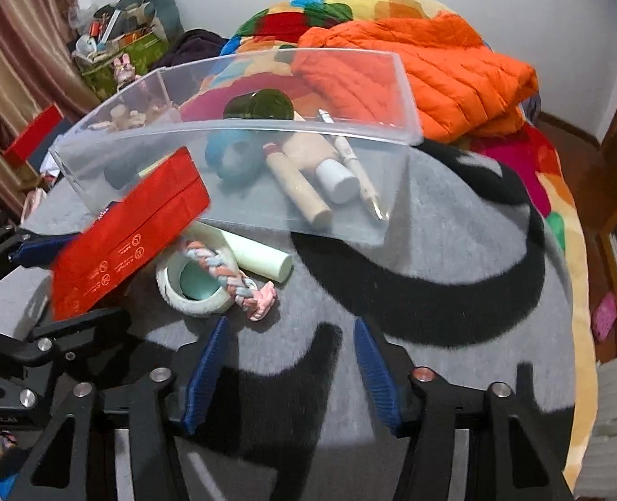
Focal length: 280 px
- Looking at this photo, what's the depth of point (128,291)? Tell me briefly.
- It's about 14.2 cm away.
- Locate an orange puffy jacket with one point.
- (425,66)
- Point (111,320) and the pale green tube near (257,255): distance? Tell me briefly.
- The distance is about 8.2 cm.
